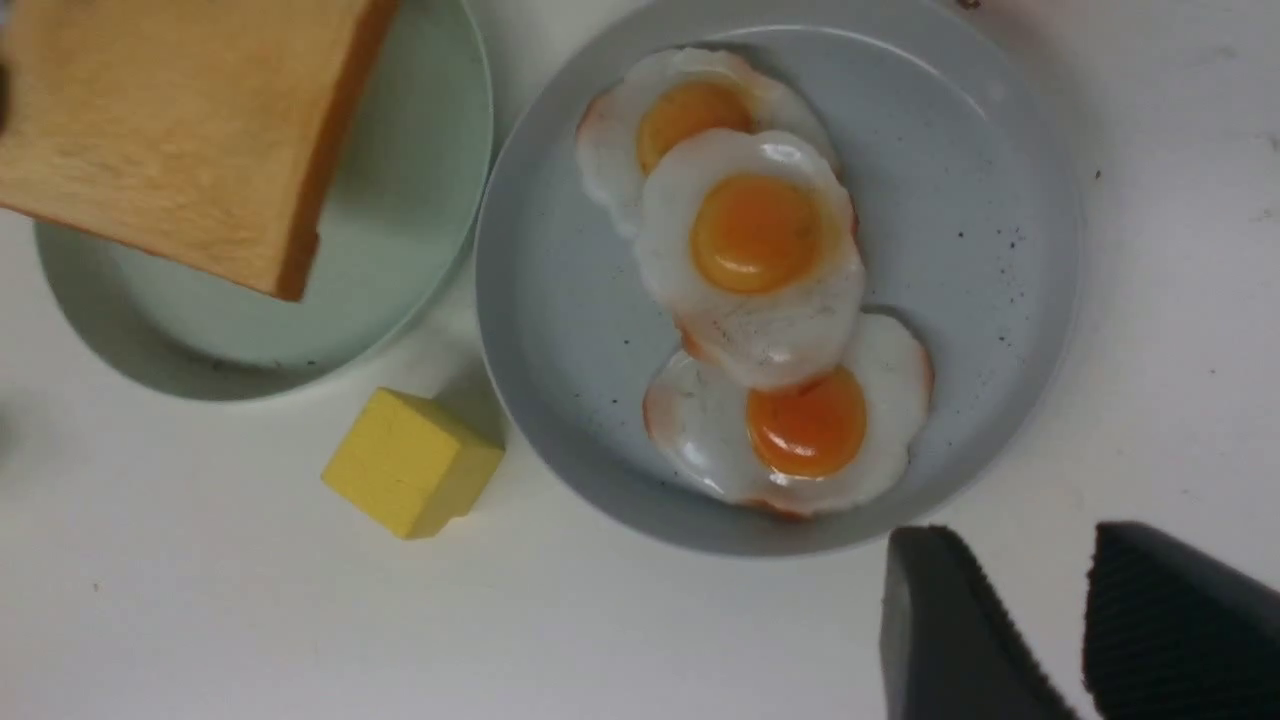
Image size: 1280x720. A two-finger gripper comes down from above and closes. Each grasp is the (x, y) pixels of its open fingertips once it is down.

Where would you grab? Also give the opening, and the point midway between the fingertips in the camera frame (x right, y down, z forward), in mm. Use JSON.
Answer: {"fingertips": [[380, 555], [484, 376]], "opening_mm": 69, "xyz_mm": [-76, 30, 306]}

